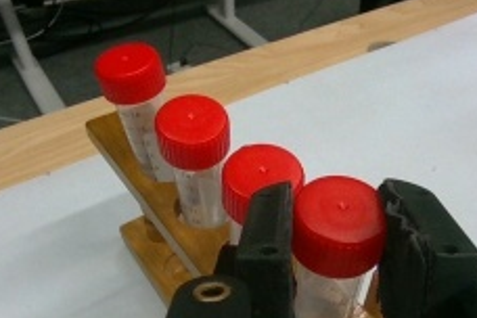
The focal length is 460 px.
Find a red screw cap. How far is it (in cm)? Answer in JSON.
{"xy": [191, 116], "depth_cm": 12.8}
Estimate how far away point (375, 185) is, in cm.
30.8
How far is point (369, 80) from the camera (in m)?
0.401
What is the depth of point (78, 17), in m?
1.792
